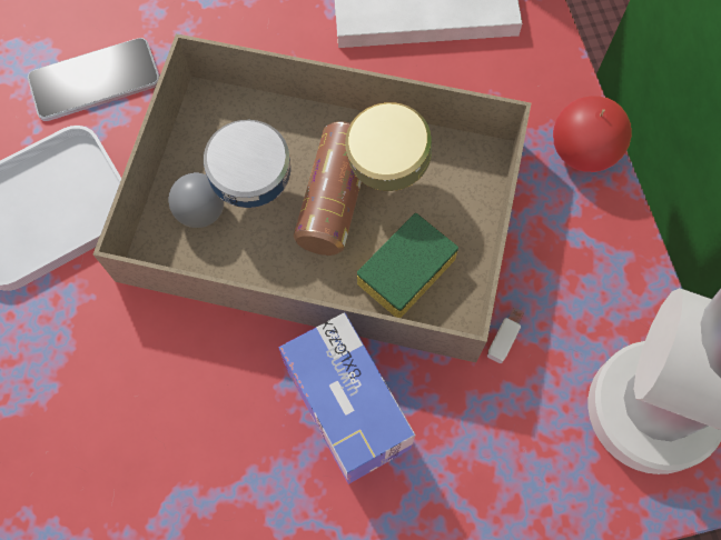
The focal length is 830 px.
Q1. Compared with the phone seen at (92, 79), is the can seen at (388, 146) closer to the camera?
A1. yes

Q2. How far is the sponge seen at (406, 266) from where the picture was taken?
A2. 32.6 inches

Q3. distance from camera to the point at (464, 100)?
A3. 34.1 inches

